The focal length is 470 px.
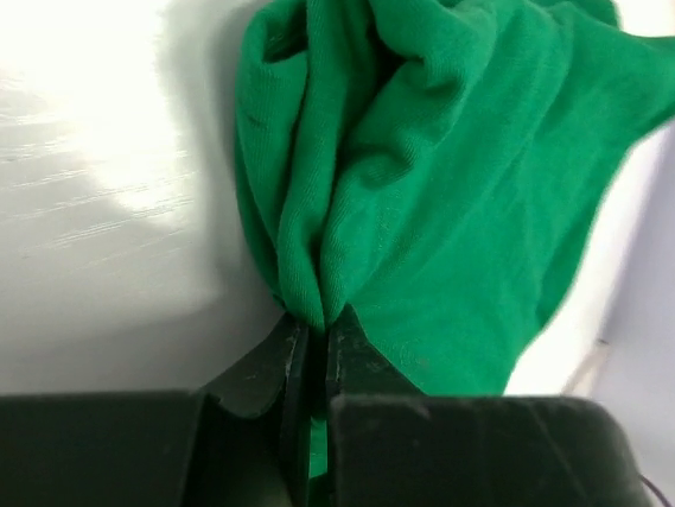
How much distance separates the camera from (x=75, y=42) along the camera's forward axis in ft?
0.25

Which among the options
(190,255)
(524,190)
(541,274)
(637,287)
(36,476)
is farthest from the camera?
(637,287)

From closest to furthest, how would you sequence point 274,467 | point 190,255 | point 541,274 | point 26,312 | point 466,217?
point 274,467, point 26,312, point 190,255, point 466,217, point 541,274

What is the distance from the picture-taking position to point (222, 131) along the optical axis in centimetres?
10.4

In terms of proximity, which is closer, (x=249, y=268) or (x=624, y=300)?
(x=249, y=268)

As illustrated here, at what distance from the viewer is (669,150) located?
593 mm

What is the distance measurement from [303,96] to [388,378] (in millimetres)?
71

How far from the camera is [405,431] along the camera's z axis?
32 millimetres

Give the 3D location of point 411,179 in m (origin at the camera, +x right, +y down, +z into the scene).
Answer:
(0.023, -0.023, 0.143)

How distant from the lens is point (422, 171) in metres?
0.15

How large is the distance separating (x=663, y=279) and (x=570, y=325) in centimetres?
27.2

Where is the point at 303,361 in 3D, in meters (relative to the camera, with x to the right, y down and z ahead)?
(-0.007, 0.022, 0.097)

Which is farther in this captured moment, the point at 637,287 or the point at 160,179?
the point at 637,287

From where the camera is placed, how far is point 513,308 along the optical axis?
225 mm

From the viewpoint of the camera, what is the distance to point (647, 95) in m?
0.20

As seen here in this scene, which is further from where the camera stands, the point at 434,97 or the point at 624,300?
the point at 624,300

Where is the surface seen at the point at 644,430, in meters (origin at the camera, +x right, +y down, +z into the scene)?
(0.496, 0.285, 0.735)

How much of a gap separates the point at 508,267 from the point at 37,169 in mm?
188

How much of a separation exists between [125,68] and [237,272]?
5.5 cm

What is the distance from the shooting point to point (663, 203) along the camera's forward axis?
0.62 metres

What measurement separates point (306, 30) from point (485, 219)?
11.2 centimetres

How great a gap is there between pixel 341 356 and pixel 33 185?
2.53 inches

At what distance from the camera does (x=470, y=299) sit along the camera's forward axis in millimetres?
199
